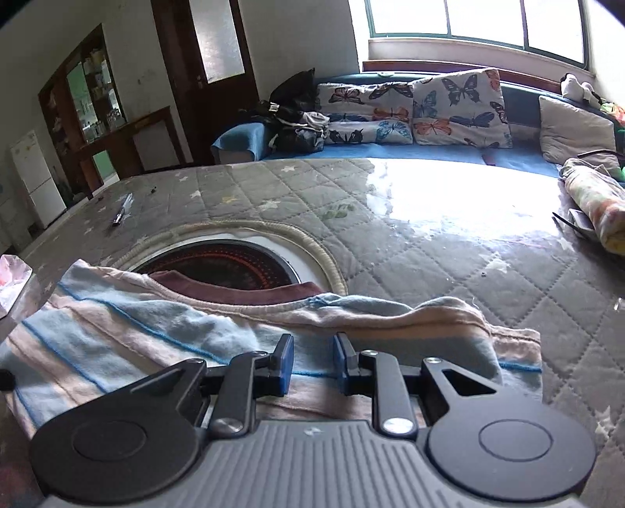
Estimate the camera's range to the point at (198, 181). (in m)
0.473
How far does the blue sofa @ (449, 154) lie from the point of view of this shot in m?
1.246
Which has the lower depth value, the point at (506, 229) or the pen @ (123, 207)?
point at (506, 229)
Estimate how far from the lens the round hotplate @ (219, 262) is. (in m)
0.278
Is the quilted cover @ (430, 254) more in the foreground than the point at (110, 166)? Return a boolean.
True
